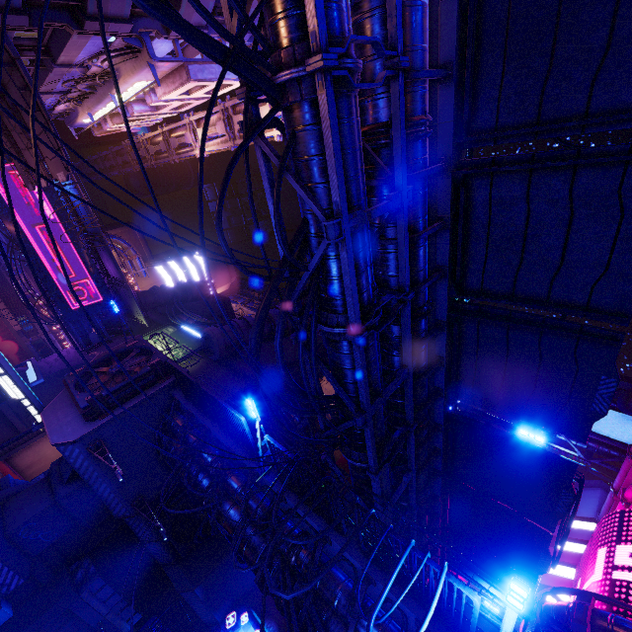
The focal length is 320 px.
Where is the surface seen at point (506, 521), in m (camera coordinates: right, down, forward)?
(8.37, 9.06, 13.91)

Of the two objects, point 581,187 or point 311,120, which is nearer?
point 311,120

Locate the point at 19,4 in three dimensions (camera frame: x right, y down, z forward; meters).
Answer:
(-8.37, -8.79, 8.91)

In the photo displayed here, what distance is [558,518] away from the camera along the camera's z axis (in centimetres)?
1183

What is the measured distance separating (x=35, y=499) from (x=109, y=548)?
6.14m

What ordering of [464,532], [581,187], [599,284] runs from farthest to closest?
[464,532] → [599,284] → [581,187]

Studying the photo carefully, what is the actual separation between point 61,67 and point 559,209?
19.9m

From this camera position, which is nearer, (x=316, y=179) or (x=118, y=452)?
(x=316, y=179)

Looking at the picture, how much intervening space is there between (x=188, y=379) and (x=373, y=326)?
9380 mm

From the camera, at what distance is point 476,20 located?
6934 mm

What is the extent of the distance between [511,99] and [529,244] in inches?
138

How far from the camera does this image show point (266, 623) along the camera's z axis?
2334 centimetres

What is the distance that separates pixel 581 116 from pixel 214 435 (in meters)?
15.7

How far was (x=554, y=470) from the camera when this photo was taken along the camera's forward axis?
434 inches

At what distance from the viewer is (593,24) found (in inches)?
237

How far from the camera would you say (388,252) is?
8.79 metres

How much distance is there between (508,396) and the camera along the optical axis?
1097 cm

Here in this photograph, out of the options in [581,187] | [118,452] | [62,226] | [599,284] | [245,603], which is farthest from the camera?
[62,226]

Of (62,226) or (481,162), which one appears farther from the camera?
(62,226)

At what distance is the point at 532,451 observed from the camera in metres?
11.3

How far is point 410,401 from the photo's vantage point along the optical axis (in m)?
10.2

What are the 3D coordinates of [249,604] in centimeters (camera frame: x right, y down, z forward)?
(-502, 2177, 2381)

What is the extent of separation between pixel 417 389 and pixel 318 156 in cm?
845
